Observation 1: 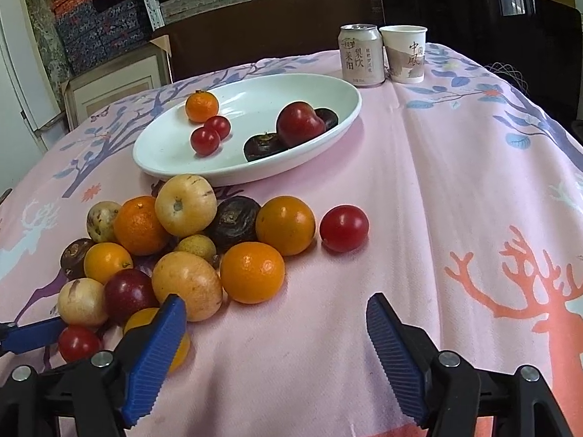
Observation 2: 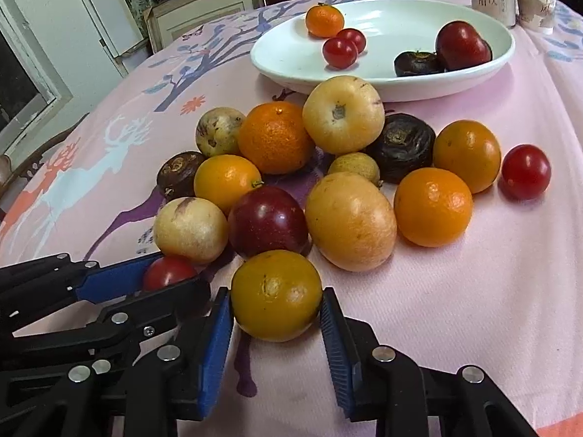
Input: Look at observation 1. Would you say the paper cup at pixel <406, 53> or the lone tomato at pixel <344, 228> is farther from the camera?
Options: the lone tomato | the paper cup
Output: the paper cup
